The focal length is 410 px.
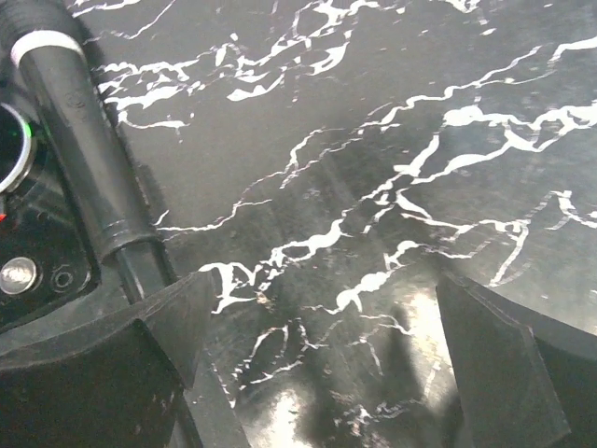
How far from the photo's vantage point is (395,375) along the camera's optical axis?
0.192m

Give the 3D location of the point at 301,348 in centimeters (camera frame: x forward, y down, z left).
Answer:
(20.2, 6.2, -0.2)

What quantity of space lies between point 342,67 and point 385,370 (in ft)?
0.581

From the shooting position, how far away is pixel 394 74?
0.243 m

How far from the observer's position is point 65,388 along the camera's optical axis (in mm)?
69

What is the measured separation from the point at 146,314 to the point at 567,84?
0.256 meters

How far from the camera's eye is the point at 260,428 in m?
0.193

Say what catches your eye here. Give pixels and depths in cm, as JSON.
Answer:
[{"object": "black microphone", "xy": [74, 130], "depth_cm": 23.1}]

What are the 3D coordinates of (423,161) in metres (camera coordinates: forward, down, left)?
(0.224, -0.035, -0.070)

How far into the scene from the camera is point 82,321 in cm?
22.2

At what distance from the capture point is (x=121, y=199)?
0.731ft

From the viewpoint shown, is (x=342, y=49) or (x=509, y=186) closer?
(x=509, y=186)

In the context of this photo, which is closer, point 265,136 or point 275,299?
point 275,299

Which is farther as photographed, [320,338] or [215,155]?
[215,155]

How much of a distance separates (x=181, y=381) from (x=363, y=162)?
152mm

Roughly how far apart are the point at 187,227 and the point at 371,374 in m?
0.126

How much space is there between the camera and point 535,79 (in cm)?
23.0

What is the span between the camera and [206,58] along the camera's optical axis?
0.863 feet
